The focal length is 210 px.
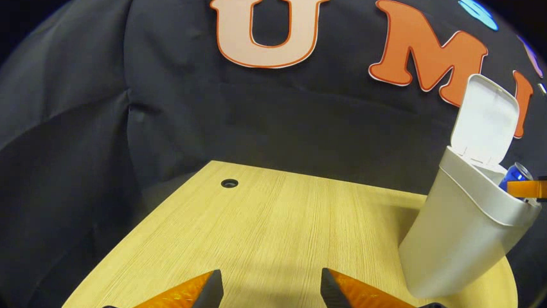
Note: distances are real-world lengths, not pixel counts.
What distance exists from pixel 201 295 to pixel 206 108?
0.527 metres

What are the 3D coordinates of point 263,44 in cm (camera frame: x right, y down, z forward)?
(-2.0, -30.5, 43.3)

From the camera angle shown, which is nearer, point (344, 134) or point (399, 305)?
point (399, 305)

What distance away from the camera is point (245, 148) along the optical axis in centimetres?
57.2

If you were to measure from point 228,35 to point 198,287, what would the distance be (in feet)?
1.812

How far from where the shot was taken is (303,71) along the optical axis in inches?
17.75

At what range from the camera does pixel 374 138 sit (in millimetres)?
494

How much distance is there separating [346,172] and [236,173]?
1.040 ft

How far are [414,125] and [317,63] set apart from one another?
0.289 m

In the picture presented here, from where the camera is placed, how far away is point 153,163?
0.557 m

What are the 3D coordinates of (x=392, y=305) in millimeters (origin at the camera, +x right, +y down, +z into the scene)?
(65, 85, 65)

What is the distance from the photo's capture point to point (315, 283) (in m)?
0.284

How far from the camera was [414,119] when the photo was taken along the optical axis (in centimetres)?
42.1

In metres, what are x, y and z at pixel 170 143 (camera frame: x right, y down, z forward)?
(-0.306, -0.047, 0.560)

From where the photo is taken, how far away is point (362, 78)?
0.440 metres

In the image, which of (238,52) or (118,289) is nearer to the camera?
(118,289)

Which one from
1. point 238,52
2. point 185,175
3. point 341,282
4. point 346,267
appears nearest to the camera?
point 341,282

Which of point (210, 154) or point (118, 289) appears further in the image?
point (210, 154)

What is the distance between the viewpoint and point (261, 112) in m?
0.513

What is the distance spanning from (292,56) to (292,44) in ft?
0.118

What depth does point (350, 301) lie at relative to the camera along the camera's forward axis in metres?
0.078

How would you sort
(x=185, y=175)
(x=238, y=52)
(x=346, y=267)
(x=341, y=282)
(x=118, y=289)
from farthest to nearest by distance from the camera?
(x=185, y=175)
(x=238, y=52)
(x=346, y=267)
(x=118, y=289)
(x=341, y=282)

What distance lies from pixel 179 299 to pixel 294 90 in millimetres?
487
